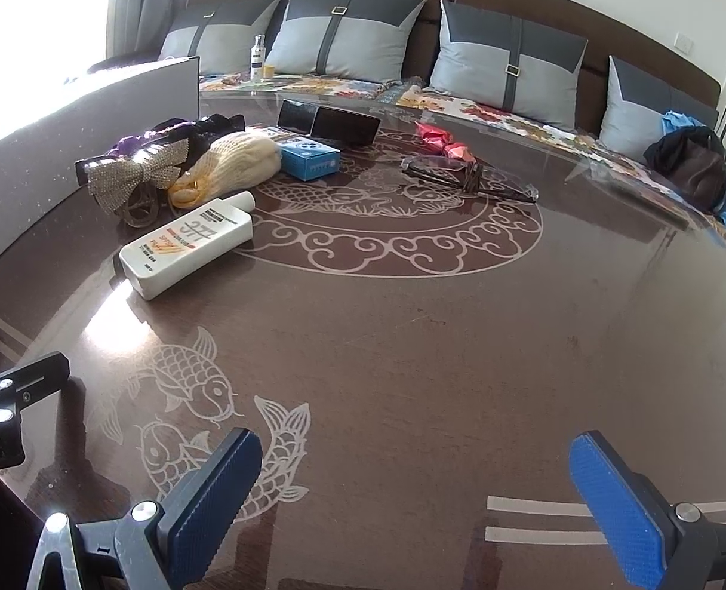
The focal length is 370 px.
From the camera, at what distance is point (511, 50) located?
102.9 cm

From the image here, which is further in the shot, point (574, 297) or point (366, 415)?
point (574, 297)

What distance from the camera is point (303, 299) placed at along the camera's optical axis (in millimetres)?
200

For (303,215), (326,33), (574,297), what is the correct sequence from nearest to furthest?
(574,297) < (303,215) < (326,33)

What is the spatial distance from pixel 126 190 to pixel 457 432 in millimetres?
259

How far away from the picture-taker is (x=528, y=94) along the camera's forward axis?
41.97 inches

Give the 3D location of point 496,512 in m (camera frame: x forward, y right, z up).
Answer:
(0.118, 0.050, -0.085)

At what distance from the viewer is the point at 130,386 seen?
14.6cm

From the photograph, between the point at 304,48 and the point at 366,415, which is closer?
the point at 366,415

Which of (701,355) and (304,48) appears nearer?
(701,355)

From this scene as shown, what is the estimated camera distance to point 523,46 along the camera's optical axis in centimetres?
102.1

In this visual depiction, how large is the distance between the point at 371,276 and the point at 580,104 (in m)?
1.439

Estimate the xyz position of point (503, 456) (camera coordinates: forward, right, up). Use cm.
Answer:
(13.7, 5.9, -6.8)

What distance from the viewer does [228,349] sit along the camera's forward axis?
0.556 ft

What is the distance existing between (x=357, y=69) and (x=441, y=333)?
1279 mm

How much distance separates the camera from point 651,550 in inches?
1.73

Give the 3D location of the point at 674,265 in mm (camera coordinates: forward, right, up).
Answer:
(299, 340, 42)

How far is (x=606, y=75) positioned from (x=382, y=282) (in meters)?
1.551

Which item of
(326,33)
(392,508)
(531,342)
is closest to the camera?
(392,508)

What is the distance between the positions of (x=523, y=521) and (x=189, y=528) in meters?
0.120

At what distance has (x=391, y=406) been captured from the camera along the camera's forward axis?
0.505 feet

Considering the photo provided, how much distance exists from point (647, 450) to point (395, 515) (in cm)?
13.8

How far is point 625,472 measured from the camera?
69 mm
